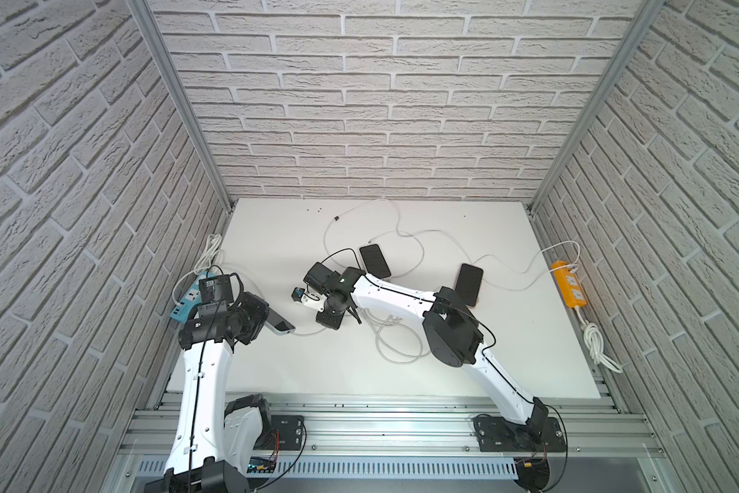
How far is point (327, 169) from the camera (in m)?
1.134
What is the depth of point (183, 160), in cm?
96.8
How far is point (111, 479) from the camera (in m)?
0.697
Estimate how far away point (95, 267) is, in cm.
64.9
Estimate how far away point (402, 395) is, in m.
0.807
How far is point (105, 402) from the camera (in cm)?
68.6
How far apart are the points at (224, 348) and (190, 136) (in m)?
0.764
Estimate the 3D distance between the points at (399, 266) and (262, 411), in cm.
56.5
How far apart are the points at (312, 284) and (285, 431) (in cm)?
34.5
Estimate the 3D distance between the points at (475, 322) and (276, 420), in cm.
51.9
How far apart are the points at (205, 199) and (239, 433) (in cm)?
79.4
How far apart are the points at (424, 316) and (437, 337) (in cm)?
4.2
